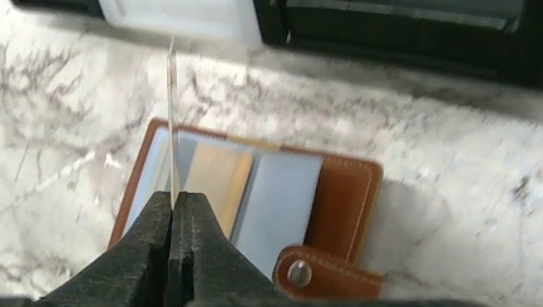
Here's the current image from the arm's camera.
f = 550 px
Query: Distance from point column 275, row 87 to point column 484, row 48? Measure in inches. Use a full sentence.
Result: A string stretched from point column 484, row 48 to point column 275, row 87 would measure 4.5 inches.
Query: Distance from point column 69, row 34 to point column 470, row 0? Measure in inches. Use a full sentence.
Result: A string stretched from point column 470, row 0 to point column 69, row 34 would measure 11.2 inches.
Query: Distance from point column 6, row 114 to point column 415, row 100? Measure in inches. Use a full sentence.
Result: A string stretched from point column 415, row 100 to point column 6, row 114 would measure 12.8 inches.
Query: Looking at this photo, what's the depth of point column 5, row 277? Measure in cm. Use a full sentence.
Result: The z-distance from the camera to point column 5, row 277 is 36.8 centimetres.
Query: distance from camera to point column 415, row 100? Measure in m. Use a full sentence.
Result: From the lens, point column 415, row 100 is about 0.246 metres away.
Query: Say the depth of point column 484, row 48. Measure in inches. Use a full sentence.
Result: Point column 484, row 48 has a depth from the camera of 7.7 inches.
